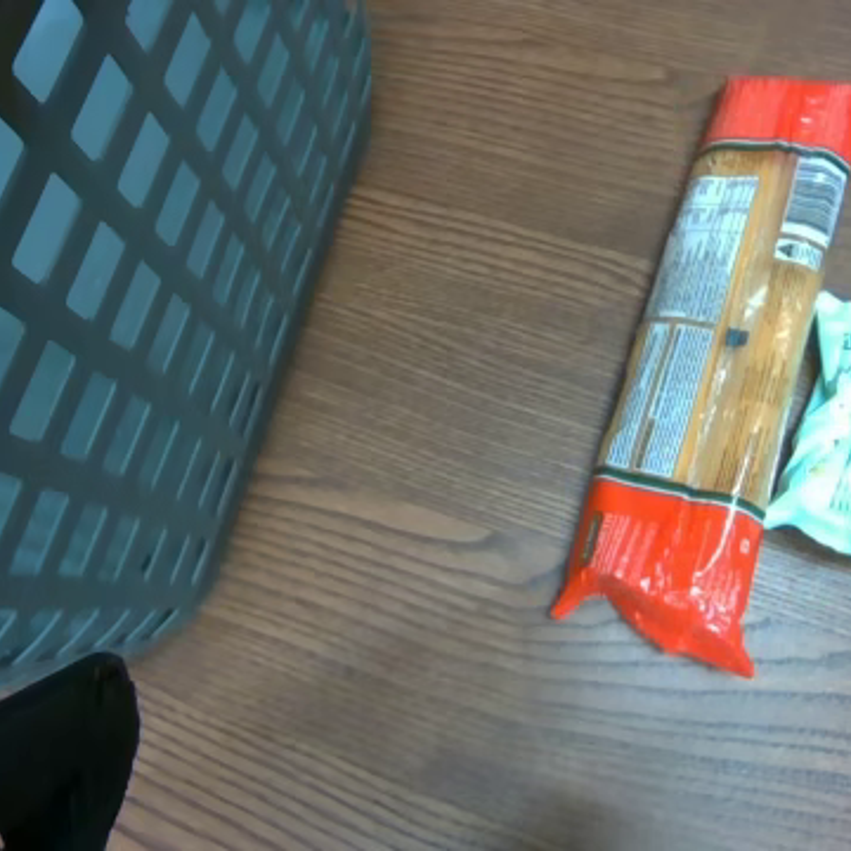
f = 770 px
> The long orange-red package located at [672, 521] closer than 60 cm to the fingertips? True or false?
True.
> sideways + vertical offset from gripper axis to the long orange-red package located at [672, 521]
Right by 6.3 cm and down by 10.9 cm.
